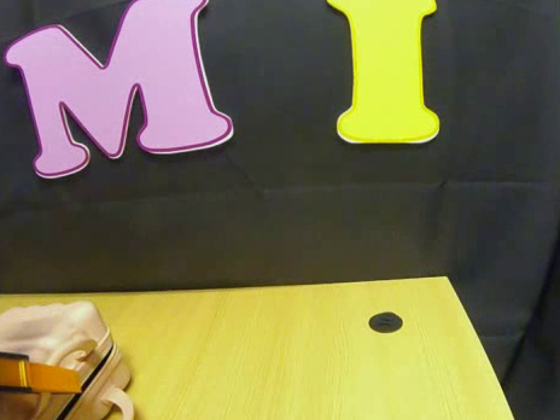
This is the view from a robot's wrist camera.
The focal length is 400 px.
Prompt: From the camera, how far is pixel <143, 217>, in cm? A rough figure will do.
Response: 67 cm

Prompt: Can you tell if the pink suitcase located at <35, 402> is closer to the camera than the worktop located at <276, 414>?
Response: yep

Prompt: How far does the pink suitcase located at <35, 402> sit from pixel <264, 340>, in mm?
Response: 368 mm

